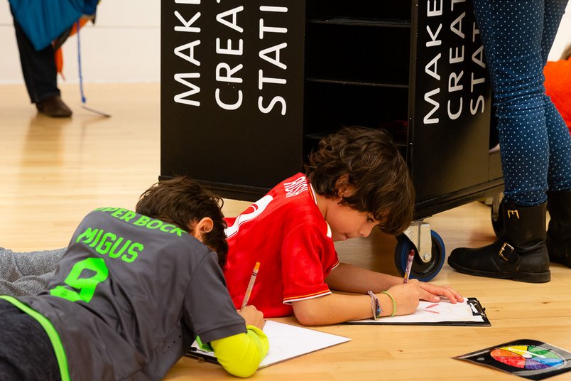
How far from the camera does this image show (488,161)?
271 centimetres

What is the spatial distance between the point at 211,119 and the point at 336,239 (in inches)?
24.7

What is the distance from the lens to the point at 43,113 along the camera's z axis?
4865 millimetres

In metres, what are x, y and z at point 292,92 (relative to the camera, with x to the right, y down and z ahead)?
(0.02, -0.24, 2.51)

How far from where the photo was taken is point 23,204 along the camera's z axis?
304 cm

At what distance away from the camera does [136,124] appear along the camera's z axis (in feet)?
15.4

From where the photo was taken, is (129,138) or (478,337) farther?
(129,138)

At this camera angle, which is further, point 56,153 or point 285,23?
point 56,153

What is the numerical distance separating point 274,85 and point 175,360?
0.96 meters

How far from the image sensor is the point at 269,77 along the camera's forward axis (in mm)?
2538

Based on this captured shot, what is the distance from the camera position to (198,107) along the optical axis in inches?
105

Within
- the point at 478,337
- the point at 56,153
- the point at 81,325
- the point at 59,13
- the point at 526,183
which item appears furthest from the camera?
the point at 59,13

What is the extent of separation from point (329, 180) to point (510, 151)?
54 centimetres

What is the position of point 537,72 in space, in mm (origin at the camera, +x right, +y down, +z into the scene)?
(590, -276, 2412)

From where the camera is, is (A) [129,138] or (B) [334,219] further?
(A) [129,138]

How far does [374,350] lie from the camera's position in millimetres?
1960

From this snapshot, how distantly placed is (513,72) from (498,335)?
654 millimetres

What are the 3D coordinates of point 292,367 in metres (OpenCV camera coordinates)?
(0.01, 0.32, 1.86)

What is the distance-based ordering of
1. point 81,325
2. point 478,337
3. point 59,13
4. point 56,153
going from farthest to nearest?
1. point 59,13
2. point 56,153
3. point 478,337
4. point 81,325

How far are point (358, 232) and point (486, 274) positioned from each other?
510 mm

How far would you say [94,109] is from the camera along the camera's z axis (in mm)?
5083

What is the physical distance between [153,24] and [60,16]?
1.55m

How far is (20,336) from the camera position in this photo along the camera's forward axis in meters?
1.50
